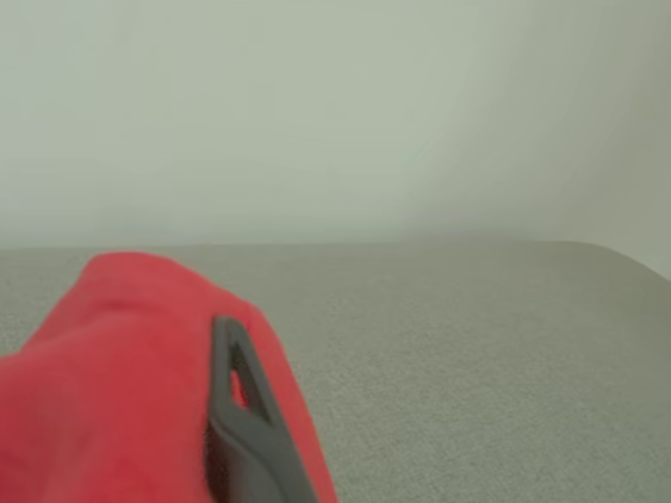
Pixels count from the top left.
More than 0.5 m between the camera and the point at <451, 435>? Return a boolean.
false
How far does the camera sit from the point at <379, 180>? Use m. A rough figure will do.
0.67 m
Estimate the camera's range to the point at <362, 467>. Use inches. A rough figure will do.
13 in
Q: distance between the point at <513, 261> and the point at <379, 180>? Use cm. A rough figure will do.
16 cm
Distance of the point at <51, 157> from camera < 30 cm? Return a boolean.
false
